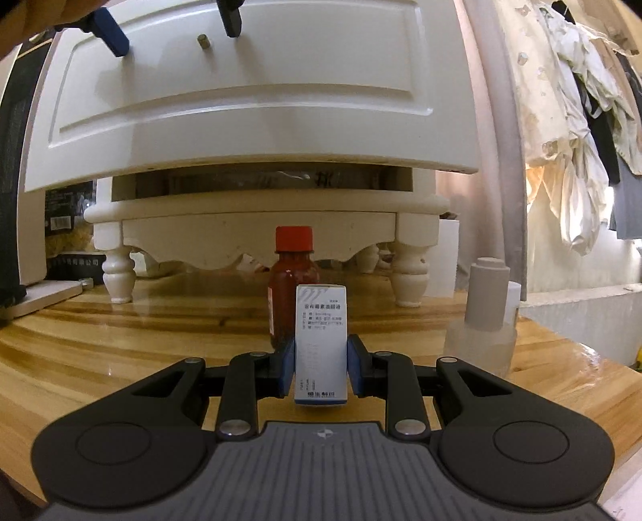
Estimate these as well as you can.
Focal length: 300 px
What is the distance between the spot at pixel x=569, y=244 and the spot at pixel x=389, y=305, measured point to point? In millimetres, please. Use a full sentence. From the spot at pixel x=569, y=244 to the spot at pixel x=389, y=305 it is 956 millimeters.
closest to cam between the spot at pixel x=245, y=235 and the spot at pixel x=433, y=247? Use a full sentence. Measured from the camera, the closer of the spot at pixel x=245, y=235 and the spot at pixel x=433, y=247 is the spot at pixel x=245, y=235.
Given 100 millimeters, is the spot at pixel x=193, y=394 nearer the camera than that? yes
Farther one, the spot at pixel x=456, y=408 or the spot at pixel x=569, y=244? Use a full sentence. Depth comparison of the spot at pixel x=456, y=408 and the spot at pixel x=569, y=244: the farther is the spot at pixel x=569, y=244.
Is the separation between the spot at pixel x=574, y=326 and the camera under 400 millimeters? no
Depth estimate for the spot at pixel x=389, y=305, please. In millimetres, please. Use a full sentence. In this image, the depth of the spot at pixel x=389, y=305 is roughly 392 millimeters.
